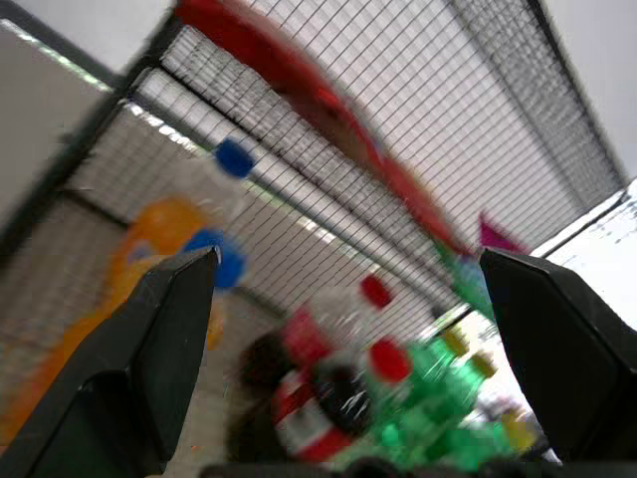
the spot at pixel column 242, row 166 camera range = 11.4 in
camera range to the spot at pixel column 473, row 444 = 13.9 in
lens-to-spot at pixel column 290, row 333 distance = 13.9 in
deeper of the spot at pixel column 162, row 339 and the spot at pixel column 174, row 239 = the spot at pixel column 174, row 239
